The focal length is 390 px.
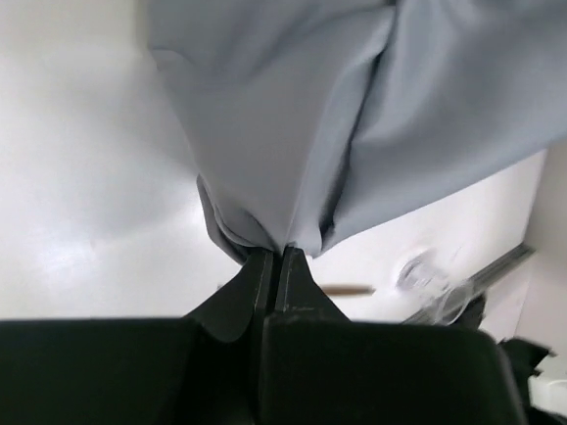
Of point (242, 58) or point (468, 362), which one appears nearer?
point (468, 362)

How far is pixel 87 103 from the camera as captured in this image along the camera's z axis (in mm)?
223

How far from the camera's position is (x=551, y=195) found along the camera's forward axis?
0.703 metres

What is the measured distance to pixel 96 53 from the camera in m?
0.216

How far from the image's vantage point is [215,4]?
231 mm

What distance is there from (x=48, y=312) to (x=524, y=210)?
2.339 feet

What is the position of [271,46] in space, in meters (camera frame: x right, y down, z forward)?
(-0.007, -0.101, 0.233)

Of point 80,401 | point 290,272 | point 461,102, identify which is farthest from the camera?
point 461,102

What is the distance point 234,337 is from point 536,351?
0.623m

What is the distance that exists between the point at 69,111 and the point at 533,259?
846 mm

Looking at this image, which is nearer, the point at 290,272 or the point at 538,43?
the point at 290,272

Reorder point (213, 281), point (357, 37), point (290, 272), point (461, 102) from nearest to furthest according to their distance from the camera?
point (290, 272), point (357, 37), point (461, 102), point (213, 281)

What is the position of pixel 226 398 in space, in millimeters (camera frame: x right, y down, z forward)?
(-9, 28, 58)

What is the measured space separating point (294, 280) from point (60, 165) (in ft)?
0.615

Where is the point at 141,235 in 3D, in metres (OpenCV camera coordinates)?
(-0.099, 0.016, 0.272)

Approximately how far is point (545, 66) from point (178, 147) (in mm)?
270

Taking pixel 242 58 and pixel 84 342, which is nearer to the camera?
pixel 84 342

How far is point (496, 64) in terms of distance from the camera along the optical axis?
0.874 ft

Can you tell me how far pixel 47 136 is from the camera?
0.718ft

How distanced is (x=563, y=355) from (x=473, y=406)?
3.218 feet

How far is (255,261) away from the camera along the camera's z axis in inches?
4.87

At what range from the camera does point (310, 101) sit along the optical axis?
212 mm

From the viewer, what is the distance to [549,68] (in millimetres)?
272
